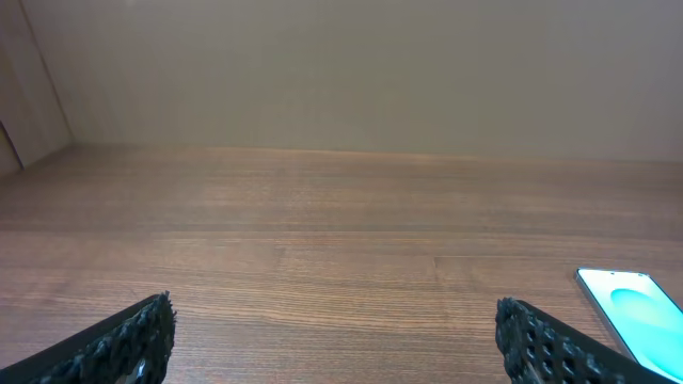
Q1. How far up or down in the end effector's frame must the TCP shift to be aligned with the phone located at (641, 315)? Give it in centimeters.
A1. down by 16.0 centimeters

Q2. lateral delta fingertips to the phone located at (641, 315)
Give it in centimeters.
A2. right by 26.8 centimeters

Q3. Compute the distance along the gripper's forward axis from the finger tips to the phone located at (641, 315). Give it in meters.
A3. 0.156 meters

